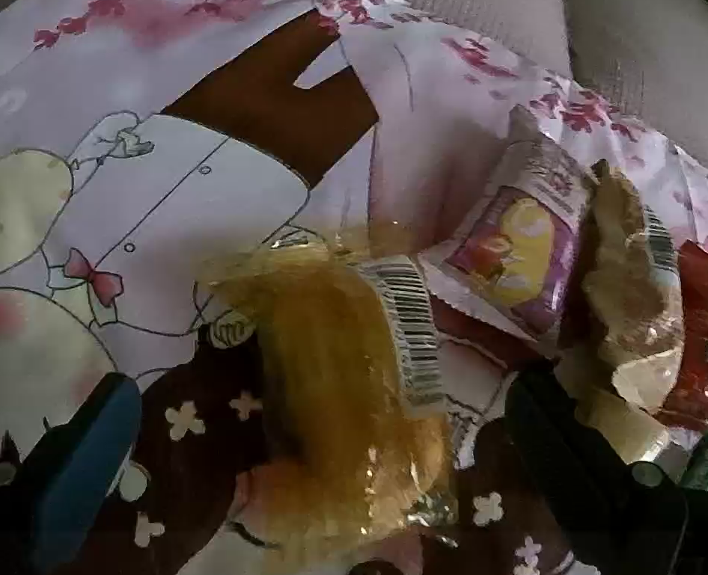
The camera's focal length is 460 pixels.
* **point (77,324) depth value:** 14.0 centimetres.
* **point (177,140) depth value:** 17.5 centimetres.
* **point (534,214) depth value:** 16.0 centimetres.
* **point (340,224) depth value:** 17.5 centimetres.
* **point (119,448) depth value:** 9.0 centimetres.
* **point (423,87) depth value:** 21.9 centimetres.
